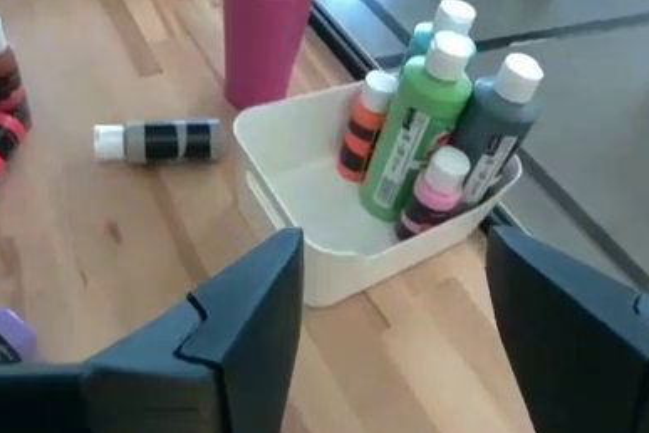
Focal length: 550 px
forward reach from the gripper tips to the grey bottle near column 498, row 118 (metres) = 0.258
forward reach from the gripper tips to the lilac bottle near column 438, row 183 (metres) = 0.253
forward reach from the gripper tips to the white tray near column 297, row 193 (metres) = 0.321
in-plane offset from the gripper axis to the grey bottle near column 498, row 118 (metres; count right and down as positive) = (+0.085, +0.046)
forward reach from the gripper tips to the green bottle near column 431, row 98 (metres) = 0.260
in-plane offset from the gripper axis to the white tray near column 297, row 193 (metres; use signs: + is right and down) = (-0.059, +0.130)
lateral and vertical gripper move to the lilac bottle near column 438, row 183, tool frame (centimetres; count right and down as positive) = (+4.6, +9.2)
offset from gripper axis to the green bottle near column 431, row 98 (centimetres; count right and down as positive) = (+3.9, +3.3)
